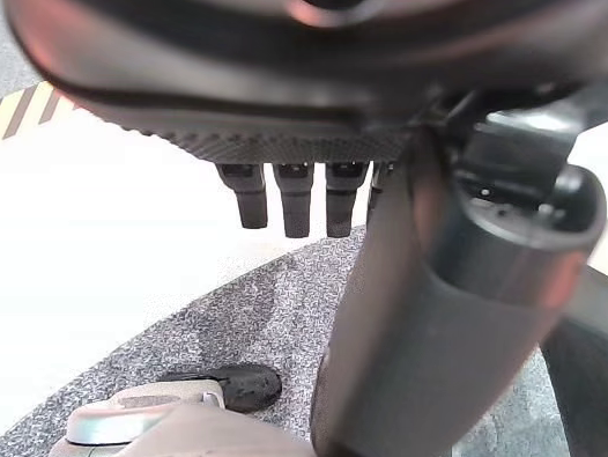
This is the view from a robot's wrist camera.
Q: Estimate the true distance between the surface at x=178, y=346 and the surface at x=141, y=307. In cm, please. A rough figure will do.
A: 9
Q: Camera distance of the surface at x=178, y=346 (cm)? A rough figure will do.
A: 57
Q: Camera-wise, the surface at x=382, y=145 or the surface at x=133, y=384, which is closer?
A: surface at x=382, y=145
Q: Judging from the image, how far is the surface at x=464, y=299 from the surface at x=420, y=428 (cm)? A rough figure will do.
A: 4
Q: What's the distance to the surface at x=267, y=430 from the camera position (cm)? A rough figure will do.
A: 20
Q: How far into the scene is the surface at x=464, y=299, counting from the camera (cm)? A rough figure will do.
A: 6
